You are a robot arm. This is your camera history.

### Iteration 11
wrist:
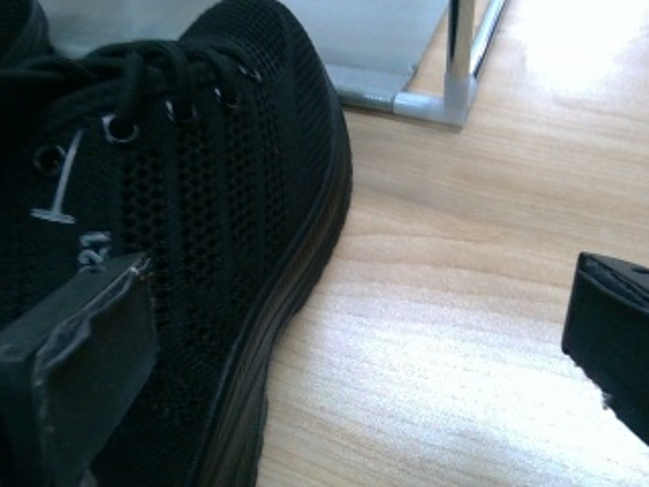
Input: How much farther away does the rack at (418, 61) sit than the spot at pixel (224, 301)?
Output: Roughly 11.6 cm.
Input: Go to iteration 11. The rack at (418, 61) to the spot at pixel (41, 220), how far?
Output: It's about 20.5 cm.

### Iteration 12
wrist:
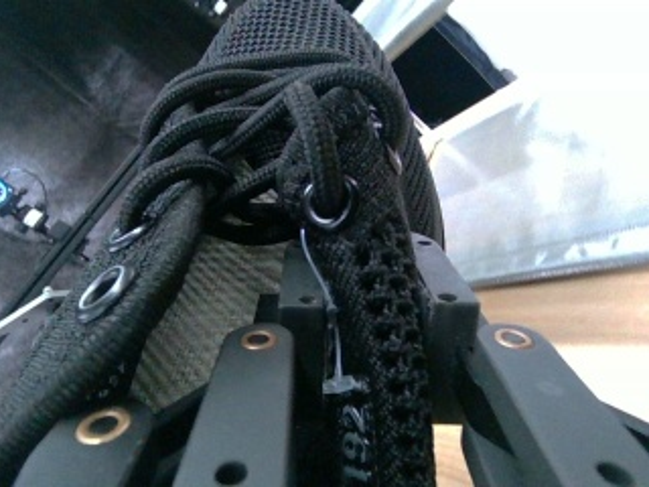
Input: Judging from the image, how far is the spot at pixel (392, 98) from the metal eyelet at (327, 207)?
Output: My estimate is 3.1 cm.
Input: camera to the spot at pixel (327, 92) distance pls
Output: Looks like 9.2 cm.
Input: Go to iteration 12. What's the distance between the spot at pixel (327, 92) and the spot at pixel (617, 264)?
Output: Estimated: 25.8 cm.
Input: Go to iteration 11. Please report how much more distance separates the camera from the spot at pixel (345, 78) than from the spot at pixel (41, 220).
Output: 13.2 cm farther.
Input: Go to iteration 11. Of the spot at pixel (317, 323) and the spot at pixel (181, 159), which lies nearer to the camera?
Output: the spot at pixel (181, 159)
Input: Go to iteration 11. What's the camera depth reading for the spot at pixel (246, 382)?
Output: Close to 13.6 cm.
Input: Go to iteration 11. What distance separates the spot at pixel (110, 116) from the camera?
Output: I'd estimate 11.4 cm.
